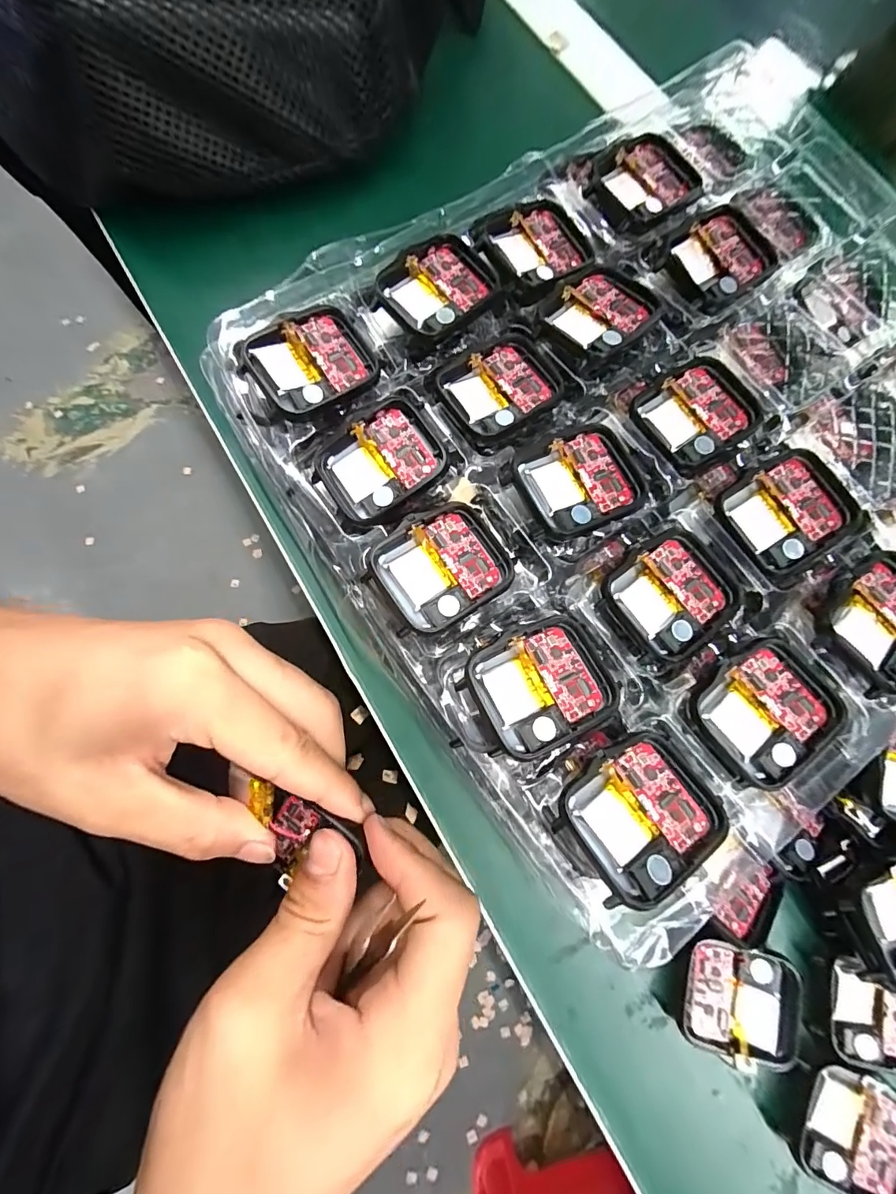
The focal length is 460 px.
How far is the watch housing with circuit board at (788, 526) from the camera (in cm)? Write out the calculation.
Edge pixels: (740, 549), (833, 474)
Real size: about 4.4 cm
Size in the image = sqrt((833 - 740)^2 + (549 - 474)^2) = 119 px
Depth = focal length * real size / size in the image = 460 * 4.4 / 119 = 17.0 cm
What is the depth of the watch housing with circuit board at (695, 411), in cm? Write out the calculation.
Edge pixels: (654, 446), (733, 375)
Real size: about 4.1 cm
Size in the image = sqrt((733 - 654)^2 + (446 - 375)^2) = 106 px
Depth = focal length * real size / size in the image = 460 * 4.1 / 106 = 17.8 cm
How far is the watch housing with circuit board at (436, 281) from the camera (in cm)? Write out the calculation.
Edge pixels: (400, 325), (477, 256)
Real size: about 4.1 cm
Size in the image = sqrt((477 - 400)^2 + (325 - 256)^2) = 103 px
Depth = focal length * real size / size in the image = 460 * 4.1 / 103 = 18.3 cm
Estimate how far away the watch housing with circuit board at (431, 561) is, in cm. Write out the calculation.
Edge pixels: (391, 601), (490, 534)
Real size: about 4.1 cm
Size in the image = sqrt((490 - 391)^2 + (601 - 534)^2) = 120 px
Depth = focal length * real size / size in the image = 460 * 4.1 / 120 = 15.7 cm
